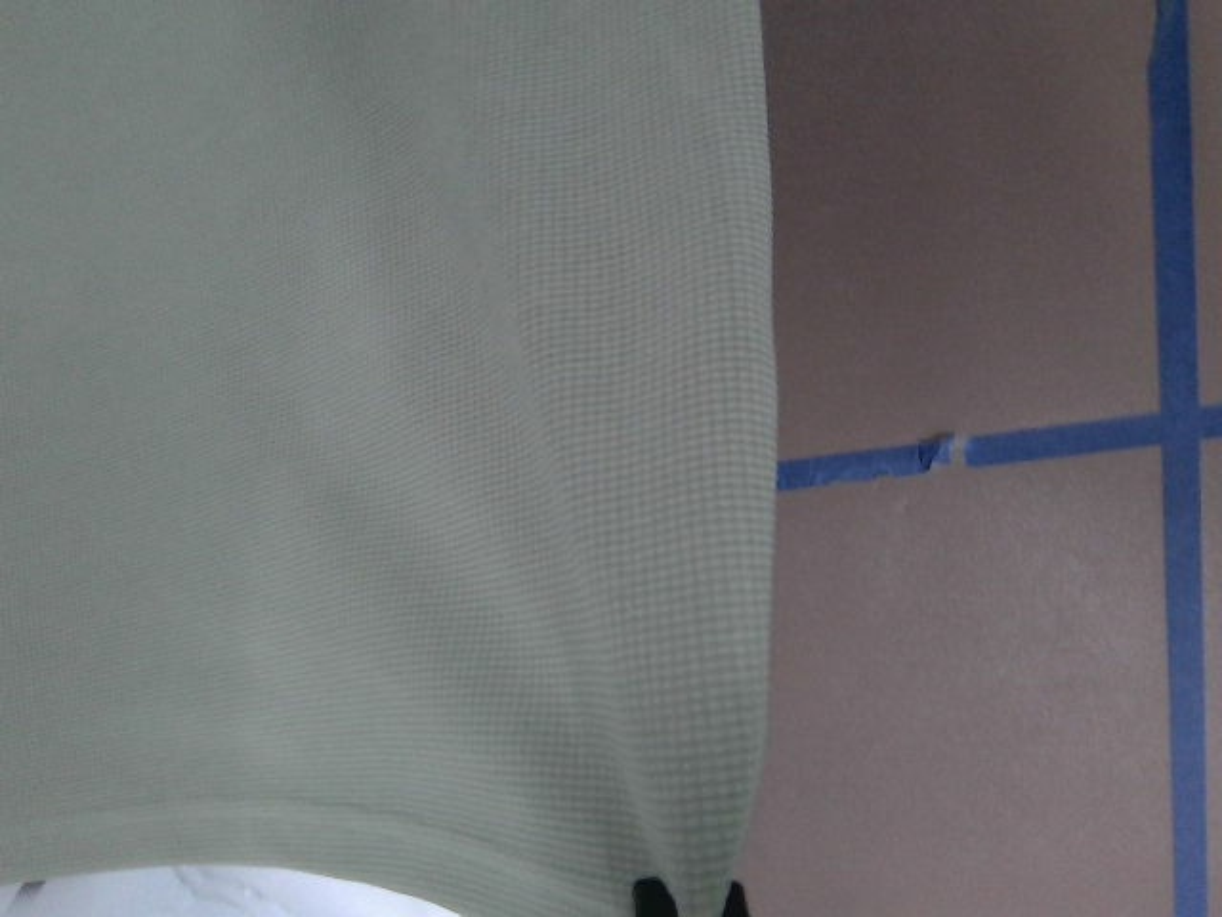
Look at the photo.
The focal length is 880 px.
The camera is 279 millimetres above the table.
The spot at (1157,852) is 0 millimetres above the table.
